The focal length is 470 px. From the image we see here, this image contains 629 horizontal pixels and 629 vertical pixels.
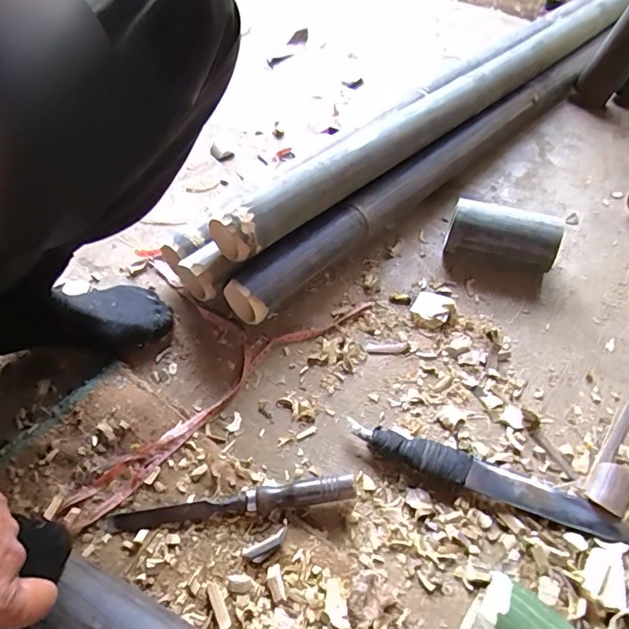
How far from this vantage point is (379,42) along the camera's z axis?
1.057m

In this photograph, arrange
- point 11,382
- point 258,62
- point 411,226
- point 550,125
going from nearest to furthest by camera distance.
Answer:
point 11,382
point 411,226
point 550,125
point 258,62

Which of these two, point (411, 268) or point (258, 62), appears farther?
point (258, 62)

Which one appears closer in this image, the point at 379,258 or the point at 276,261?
the point at 276,261

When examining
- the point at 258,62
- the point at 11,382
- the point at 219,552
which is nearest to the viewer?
the point at 219,552

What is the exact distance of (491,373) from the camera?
1.865 feet

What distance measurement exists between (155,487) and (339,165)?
429mm

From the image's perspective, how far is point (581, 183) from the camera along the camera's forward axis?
78.7 cm

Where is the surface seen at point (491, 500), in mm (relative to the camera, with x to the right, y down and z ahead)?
(179, 189, 479)

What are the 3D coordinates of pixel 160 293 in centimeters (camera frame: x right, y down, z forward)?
(-21.0, -2.9, 64.3)

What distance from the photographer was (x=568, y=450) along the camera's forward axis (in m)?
0.509

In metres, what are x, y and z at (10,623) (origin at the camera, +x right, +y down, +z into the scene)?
(-0.172, 0.175, 0.267)

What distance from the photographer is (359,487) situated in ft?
1.607

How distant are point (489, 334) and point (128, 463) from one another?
448 mm

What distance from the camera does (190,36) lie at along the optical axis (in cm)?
38.2

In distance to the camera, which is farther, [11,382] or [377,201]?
[377,201]

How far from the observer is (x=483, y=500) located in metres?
0.482

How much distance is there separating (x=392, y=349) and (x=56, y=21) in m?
0.472

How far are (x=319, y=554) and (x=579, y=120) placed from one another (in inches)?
34.88

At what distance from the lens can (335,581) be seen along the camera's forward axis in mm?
429

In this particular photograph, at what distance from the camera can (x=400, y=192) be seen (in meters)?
0.684

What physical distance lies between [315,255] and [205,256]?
0.134 m

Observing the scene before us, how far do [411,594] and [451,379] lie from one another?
235mm
